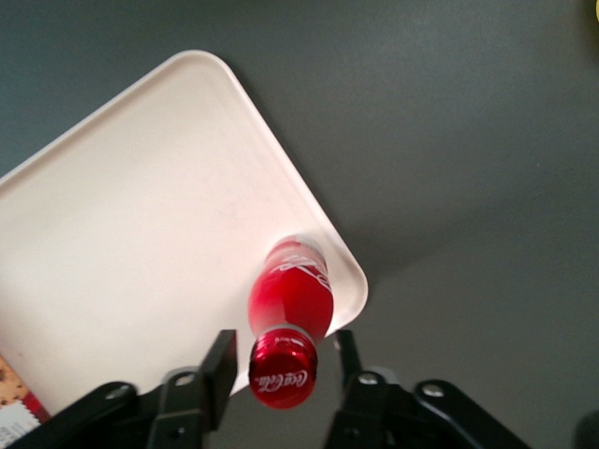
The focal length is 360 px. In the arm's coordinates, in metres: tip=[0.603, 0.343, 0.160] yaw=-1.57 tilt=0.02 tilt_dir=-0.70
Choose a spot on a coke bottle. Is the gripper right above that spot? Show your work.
Coke bottle: pixel (290, 304)
Going straight down, the gripper lands at: (281, 348)
Offset right in the image ~ 0.004 m
Offset up in the image ~ 0.010 m
Image right, in the arm's axes = (cos(yaw), sin(yaw)) = (cos(-1.57), sin(-1.57)) = (0.001, -1.000)
Image up, in the arm's axes = (-sin(yaw), cos(yaw)) = (1.000, 0.001)
Move = offset right * image right + offset up * image up = 0.004 * (0.001, -1.000) + 0.010 * (1.000, 0.001) = (0.010, -0.004) m
Target = tip + move = (0.603, 0.343) + (0.010, -0.004) = (0.613, 0.339) m
Length of the move = sqrt(0.010**2 + (-0.004)**2) = 0.011 m
Lined up (within 0.02 m)? 0.011 < 0.02, so yes
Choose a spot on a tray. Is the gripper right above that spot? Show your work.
Tray: pixel (142, 222)
Going straight down, the gripper lands at: (281, 348)
Offset right in the image ~ -0.127 m
Offset up in the image ~ 0.041 m
Image right, in the arm's axes = (cos(yaw), sin(yaw)) = (cos(-1.57), sin(-1.57)) = (0.001, -1.000)
Image up, in the arm's axes = (-sin(yaw), cos(yaw)) = (1.000, 0.001)
Move = offset right * image right + offset up * image up = -0.127 * (0.001, -1.000) + 0.041 * (1.000, 0.001) = (0.041, 0.127) m
Target = tip + move = (0.603, 0.343) + (0.041, 0.127) = (0.644, 0.470) m
Length of the move = sqrt(0.041**2 + 0.127**2) = 0.133 m
Lined up (within 0.02 m)? 0.133 >= 0.02, so no
